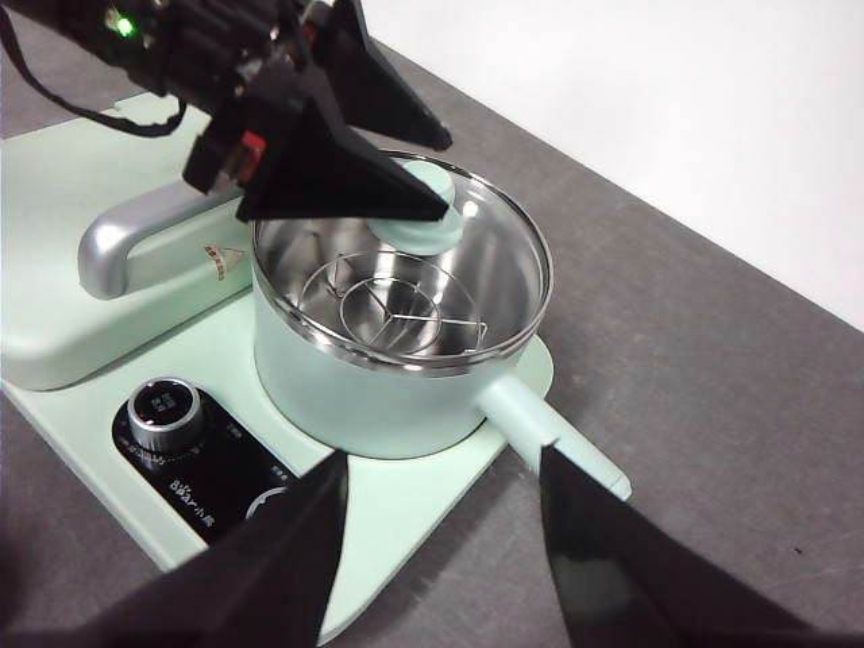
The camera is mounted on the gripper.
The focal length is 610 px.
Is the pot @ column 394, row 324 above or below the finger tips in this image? Above.
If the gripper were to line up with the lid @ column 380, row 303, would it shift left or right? left
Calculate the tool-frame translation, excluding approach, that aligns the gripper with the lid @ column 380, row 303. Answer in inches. 1.5 left and 1.9 down
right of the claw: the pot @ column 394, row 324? No.
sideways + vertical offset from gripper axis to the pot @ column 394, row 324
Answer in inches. 1.1 left and 2.3 down
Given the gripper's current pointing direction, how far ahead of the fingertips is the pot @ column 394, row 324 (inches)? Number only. 9.0
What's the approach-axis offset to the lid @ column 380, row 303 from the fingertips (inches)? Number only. 9.4
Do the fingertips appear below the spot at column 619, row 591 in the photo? No.
